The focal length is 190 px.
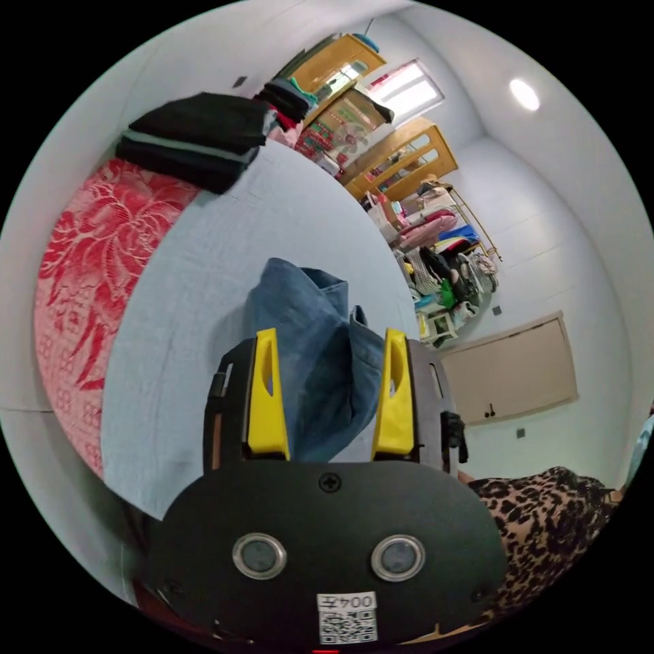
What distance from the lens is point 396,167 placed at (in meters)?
2.581

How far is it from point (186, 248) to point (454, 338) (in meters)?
2.957

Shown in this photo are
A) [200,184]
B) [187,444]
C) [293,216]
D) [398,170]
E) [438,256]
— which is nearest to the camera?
[187,444]

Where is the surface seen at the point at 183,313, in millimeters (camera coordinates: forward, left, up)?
(254, 238, 31)

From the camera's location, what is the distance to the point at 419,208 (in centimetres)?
257.1

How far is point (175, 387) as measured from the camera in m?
0.217

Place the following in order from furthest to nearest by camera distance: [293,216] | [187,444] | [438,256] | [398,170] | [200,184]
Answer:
[398,170]
[438,256]
[293,216]
[200,184]
[187,444]

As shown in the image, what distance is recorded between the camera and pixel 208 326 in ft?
0.913

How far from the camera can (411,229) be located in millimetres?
2457

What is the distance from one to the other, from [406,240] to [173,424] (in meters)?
3.015

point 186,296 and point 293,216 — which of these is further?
point 293,216

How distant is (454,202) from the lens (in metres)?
2.133

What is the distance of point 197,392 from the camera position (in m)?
0.239

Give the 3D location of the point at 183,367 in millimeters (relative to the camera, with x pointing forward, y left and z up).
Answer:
(234, 222, -52)

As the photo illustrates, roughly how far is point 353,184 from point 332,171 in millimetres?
1054

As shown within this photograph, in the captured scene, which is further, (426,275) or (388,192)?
(388,192)

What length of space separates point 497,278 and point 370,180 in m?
2.782

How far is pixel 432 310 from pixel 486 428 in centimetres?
181.7

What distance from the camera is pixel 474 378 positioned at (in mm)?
2130

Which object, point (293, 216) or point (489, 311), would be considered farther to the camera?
point (489, 311)

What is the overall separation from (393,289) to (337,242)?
0.373 m

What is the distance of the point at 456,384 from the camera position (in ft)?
7.513

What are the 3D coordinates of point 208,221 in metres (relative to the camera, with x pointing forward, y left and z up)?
(0.315, 0.260, 0.236)
